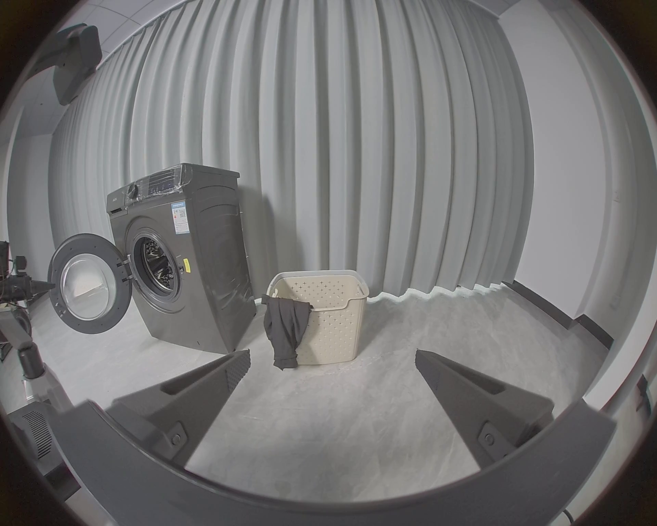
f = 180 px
Estimate depth: the point at (303,416). (in inches)
=> 19.7 inches
Which of the point at (312,351) and the point at (425,298) is at the greater distance from the camera?
=> the point at (425,298)
is the point at (324,312) further away than 40 inches from cam
=> no
Compute the depth of the point at (461,290) in camera coordinates. (in inches)
=> 49.6 inches
In terms of distance from the camera, does the point at (441,328) exceed the point at (394,278)?
=> no
